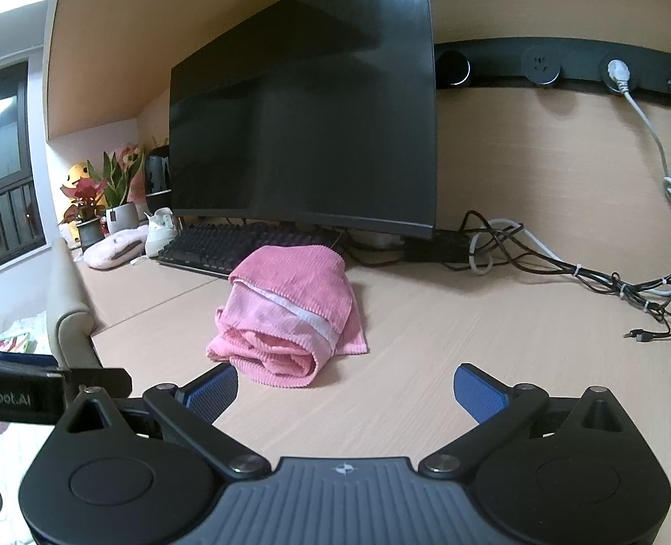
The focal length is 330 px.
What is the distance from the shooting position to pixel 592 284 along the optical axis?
15.56 inches

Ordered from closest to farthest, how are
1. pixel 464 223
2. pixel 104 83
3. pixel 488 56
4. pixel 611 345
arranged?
pixel 611 345, pixel 488 56, pixel 464 223, pixel 104 83

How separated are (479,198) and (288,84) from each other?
14.24 inches

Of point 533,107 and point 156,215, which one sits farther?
point 156,215

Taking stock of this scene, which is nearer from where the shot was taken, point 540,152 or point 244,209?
point 540,152

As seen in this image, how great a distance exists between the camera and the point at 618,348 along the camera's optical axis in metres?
0.264

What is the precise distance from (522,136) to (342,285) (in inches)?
14.54

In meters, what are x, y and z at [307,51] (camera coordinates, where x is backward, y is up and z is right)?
(-0.425, 0.336, -0.045)

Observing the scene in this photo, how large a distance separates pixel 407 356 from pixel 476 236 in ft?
0.761

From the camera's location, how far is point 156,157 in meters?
0.996

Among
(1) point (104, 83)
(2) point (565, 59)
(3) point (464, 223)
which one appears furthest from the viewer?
(1) point (104, 83)

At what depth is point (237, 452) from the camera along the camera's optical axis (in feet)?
0.199

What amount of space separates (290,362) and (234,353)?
0.209ft

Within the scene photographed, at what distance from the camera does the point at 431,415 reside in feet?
0.802

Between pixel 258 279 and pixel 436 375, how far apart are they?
0.205 metres

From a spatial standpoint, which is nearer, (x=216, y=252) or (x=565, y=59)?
(x=565, y=59)

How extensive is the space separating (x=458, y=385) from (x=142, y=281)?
673 mm

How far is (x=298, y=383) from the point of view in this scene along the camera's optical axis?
0.296m

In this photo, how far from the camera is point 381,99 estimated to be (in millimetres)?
375

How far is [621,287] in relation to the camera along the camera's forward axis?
0.348 metres

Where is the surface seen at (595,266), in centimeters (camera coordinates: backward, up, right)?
(-40.6, 1.6, 40.6)

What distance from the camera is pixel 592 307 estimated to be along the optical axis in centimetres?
35.0

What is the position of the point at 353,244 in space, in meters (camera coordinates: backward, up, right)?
(-0.613, 0.051, 0.033)
